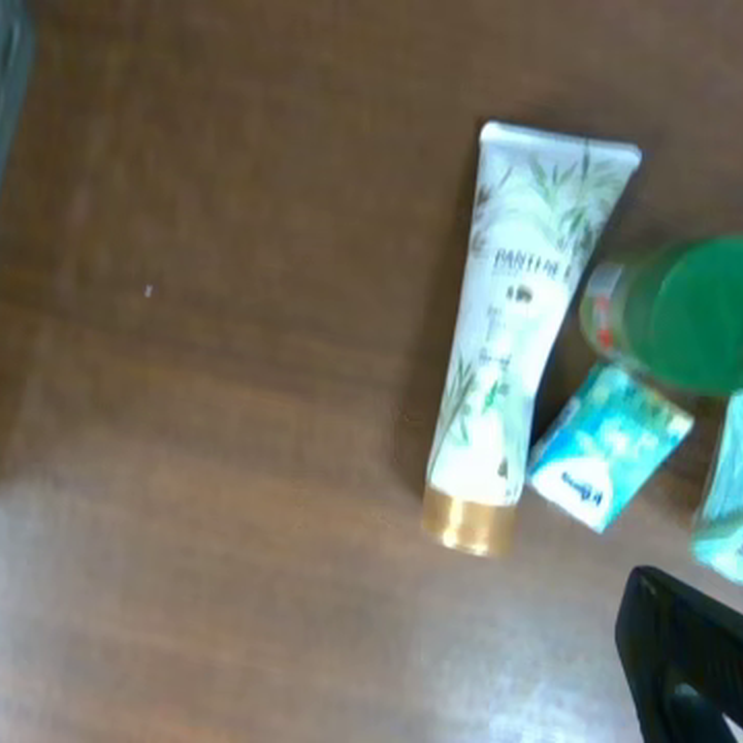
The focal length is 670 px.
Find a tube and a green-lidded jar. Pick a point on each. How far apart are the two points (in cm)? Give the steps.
Tube: pixel (554, 176), depth ≈ 32.7 cm
Green-lidded jar: pixel (696, 310), depth ≈ 27.6 cm
Gap across the image ≈ 8.1 cm
Depth gap = 32.7 − 27.6 = 5.1 cm
Straight-line distance = √(gap across the image² + depth gap²) = √(8.1² + 5.1²) = 9.6 cm
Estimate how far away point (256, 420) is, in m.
0.379
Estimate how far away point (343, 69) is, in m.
0.349
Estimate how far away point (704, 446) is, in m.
0.370
